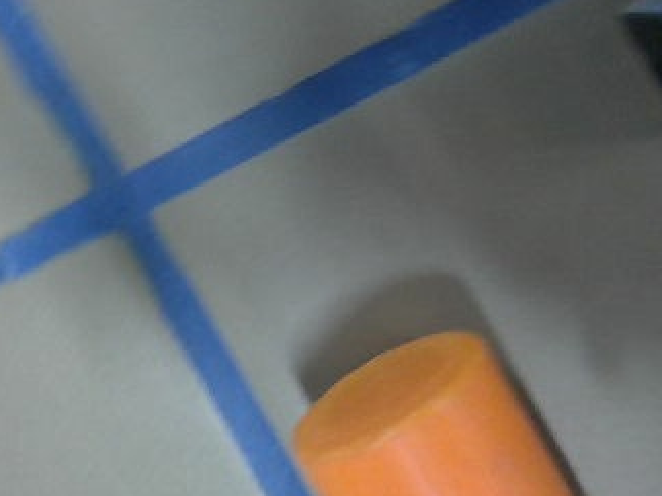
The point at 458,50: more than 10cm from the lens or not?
yes

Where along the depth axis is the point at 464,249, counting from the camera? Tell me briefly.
Around 21.0cm.

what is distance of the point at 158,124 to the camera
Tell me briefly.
Estimated at 20.8cm.

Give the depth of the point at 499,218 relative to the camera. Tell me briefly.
About 20.8cm.

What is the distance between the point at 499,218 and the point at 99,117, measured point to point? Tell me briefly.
Around 9.1cm, point to point.

